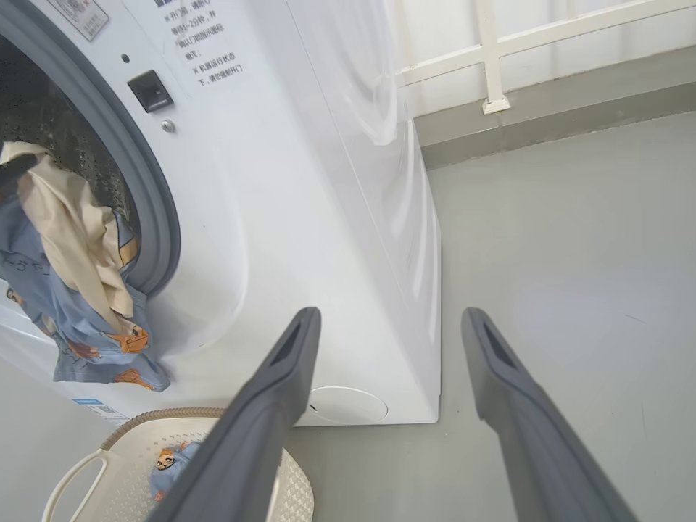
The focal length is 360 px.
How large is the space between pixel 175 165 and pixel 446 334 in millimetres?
422

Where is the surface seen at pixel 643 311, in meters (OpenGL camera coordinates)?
(0.391, -0.067, -0.433)

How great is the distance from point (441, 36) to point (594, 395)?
0.826 m

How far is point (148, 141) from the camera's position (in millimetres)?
250

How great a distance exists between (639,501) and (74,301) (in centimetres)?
54.7

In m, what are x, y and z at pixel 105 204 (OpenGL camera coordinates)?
(-0.212, 0.049, -0.329)

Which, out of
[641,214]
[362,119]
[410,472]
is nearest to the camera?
[362,119]

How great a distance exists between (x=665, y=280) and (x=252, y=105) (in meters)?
0.566

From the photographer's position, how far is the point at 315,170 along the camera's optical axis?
21.9cm

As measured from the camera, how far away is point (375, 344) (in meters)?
0.324

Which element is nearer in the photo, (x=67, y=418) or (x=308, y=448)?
(x=308, y=448)

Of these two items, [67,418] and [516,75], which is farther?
[516,75]

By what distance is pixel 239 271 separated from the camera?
0.986 feet

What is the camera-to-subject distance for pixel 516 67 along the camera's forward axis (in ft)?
2.984

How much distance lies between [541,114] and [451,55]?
0.255 metres

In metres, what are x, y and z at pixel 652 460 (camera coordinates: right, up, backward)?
(0.300, -0.198, -0.318)

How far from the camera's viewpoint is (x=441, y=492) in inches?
14.89

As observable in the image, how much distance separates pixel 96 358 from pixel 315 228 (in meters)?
0.280

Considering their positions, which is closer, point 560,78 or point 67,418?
point 67,418

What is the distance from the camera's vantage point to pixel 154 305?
1.252 feet

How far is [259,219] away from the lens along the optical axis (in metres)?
0.252

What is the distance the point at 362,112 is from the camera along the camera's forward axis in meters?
0.306

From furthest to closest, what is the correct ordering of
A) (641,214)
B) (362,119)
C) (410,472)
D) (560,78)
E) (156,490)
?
(560,78) > (641,214) > (156,490) > (410,472) > (362,119)
